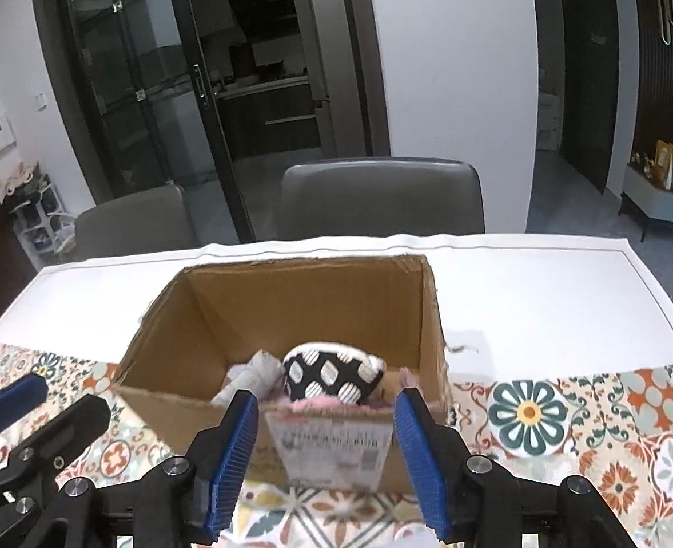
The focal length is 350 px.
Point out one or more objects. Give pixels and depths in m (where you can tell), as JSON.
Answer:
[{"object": "fuzzy pink cloth", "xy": [321, 403]}, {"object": "pale grey rolled cloth", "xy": [252, 374], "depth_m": 0.271}]

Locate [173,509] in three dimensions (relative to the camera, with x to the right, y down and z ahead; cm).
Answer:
(-3.6, 5.2, 5.9)

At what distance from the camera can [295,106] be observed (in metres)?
3.033

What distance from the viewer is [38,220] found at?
1455 millimetres

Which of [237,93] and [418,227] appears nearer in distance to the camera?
[418,227]

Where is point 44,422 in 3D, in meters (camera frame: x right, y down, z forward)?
(-0.436, 0.209, 0.354)

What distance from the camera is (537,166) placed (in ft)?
8.578

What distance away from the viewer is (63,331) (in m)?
0.522

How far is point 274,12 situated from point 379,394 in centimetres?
360.2

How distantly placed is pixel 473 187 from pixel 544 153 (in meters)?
3.086

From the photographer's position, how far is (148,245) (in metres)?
0.710

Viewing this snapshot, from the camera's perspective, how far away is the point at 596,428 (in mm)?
266

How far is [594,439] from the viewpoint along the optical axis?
0.844 feet

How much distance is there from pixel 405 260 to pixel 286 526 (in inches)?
10.00

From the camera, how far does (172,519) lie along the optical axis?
0.183 feet

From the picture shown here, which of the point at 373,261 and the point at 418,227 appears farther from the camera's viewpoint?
the point at 418,227

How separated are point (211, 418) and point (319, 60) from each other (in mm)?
1514

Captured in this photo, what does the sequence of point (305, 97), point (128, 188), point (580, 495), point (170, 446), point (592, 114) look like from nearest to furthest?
point (580, 495) → point (170, 446) → point (128, 188) → point (592, 114) → point (305, 97)
